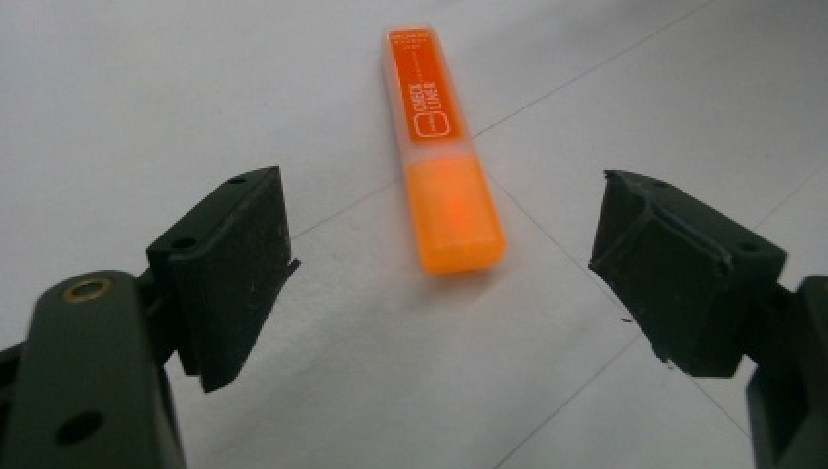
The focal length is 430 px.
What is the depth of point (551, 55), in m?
0.196
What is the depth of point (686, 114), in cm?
18.0
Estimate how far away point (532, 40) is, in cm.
20.1
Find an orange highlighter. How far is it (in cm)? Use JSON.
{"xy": [461, 241], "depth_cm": 12.6}
